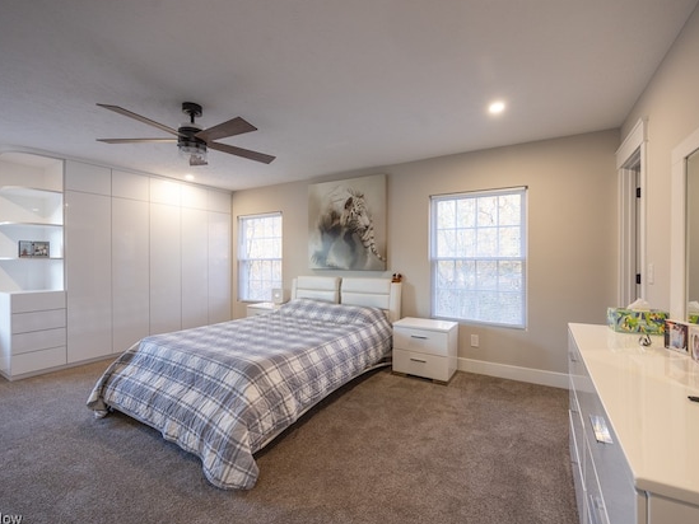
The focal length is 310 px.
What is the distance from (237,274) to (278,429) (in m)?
3.89

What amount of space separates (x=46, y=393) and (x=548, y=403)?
4.69m

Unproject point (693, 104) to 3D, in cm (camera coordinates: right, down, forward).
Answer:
(171, -78, 147)

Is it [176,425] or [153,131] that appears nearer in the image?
[176,425]

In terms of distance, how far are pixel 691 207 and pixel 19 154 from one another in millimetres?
5738

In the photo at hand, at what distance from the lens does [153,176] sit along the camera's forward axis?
443 centimetres

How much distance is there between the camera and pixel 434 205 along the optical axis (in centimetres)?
373

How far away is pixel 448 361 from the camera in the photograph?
3136mm

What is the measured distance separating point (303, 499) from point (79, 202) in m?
4.16

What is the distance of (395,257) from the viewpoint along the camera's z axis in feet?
12.9

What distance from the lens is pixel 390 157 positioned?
3.68 metres

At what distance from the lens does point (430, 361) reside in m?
3.19

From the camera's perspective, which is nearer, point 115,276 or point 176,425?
point 176,425

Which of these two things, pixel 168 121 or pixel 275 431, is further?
pixel 168 121

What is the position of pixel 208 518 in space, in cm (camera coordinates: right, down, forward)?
(-71, 130, 158)

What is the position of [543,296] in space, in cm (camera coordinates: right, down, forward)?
(199, 36, 308)

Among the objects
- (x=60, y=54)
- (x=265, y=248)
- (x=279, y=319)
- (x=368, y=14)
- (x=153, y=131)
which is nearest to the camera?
(x=368, y=14)

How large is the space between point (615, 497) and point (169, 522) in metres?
1.90

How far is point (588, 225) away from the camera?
2874 mm

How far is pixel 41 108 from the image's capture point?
2568mm

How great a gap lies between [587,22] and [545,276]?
7.22 feet

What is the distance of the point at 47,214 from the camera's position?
399 centimetres

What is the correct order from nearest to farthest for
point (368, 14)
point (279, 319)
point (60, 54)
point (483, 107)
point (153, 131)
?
point (368, 14) < point (60, 54) < point (483, 107) < point (153, 131) < point (279, 319)
